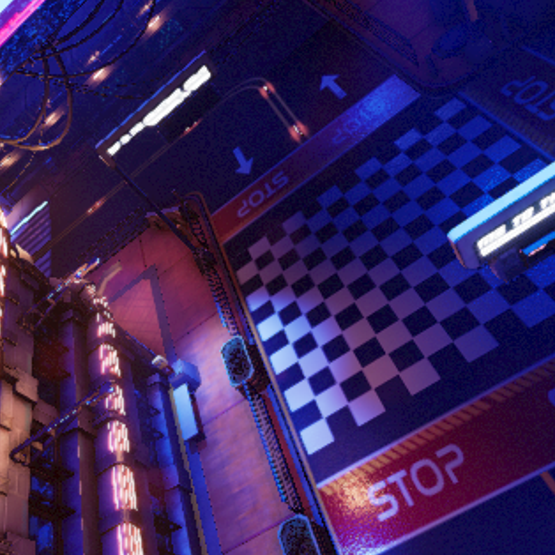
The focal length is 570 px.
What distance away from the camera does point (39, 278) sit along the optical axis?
60.0 feet

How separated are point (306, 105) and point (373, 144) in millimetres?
6288

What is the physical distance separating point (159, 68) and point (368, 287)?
100ft

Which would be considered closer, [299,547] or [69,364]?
[299,547]

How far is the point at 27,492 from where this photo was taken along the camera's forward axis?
39.3ft

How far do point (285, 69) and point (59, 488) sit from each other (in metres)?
27.0

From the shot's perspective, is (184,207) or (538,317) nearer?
(538,317)

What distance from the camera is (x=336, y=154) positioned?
87.1 ft

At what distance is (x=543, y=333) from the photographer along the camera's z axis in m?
16.4

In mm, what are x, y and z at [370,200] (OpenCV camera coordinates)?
(3493, -2801, 23496)

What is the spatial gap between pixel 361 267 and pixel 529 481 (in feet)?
31.8

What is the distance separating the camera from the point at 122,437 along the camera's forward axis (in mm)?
15480

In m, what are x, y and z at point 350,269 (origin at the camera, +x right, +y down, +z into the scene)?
(2.61, -0.14, 21.69)

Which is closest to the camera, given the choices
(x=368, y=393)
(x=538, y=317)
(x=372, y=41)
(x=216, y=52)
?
(x=538, y=317)

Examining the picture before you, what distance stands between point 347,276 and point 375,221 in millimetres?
2533

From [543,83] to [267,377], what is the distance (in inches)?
558

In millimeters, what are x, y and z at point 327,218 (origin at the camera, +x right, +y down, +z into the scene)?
(1926, -2225, 24194)

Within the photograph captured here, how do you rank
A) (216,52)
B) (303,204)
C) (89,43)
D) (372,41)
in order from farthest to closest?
(216,52), (89,43), (372,41), (303,204)

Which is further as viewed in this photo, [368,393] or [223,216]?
[223,216]

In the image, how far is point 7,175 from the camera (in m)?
45.5

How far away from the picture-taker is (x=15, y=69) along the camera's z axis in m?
20.3

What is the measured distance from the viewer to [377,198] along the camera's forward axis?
2334cm

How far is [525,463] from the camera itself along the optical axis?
14298 millimetres
